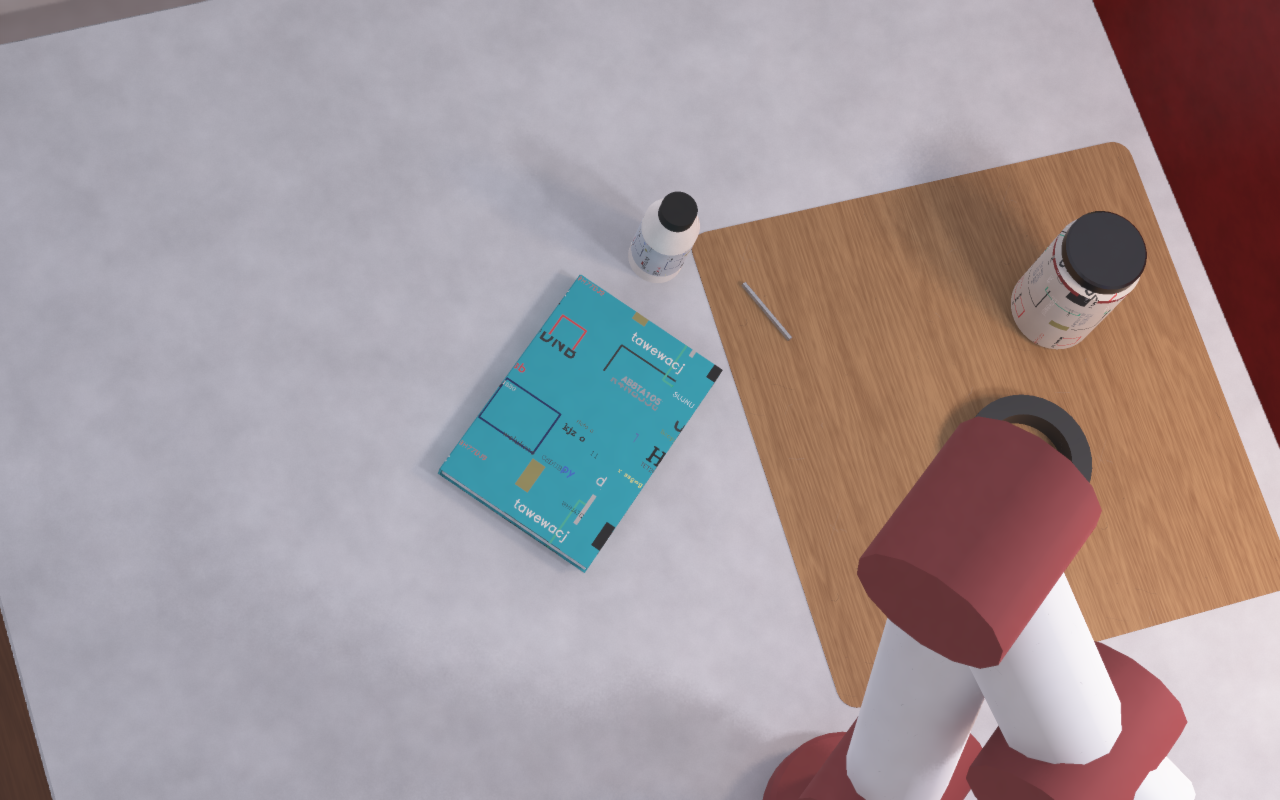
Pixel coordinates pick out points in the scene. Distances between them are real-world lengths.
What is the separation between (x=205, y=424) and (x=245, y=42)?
13.30 inches

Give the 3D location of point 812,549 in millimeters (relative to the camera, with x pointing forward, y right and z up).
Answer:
(2068, 140, -121)

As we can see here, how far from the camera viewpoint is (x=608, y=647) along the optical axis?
2010 millimetres

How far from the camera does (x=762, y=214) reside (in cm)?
215.9

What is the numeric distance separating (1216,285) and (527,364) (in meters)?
1.00

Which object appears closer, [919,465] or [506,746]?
[506,746]

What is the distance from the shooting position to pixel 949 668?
5.019 ft

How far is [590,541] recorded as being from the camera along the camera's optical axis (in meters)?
2.02

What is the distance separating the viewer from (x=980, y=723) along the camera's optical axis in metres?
2.05

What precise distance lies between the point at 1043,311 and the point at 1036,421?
93mm

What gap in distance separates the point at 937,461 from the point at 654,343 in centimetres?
66.0

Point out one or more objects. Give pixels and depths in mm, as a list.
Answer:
- jar (1079, 279): 2042 mm

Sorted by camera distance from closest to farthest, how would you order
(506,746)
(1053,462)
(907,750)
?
(1053,462) → (907,750) → (506,746)

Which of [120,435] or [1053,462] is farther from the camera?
[120,435]

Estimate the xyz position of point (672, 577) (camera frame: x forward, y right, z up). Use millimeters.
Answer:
(2039, 26, -142)

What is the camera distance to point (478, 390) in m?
2.06

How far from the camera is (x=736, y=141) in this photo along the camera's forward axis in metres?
2.18

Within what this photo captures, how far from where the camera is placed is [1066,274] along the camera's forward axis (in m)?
2.05
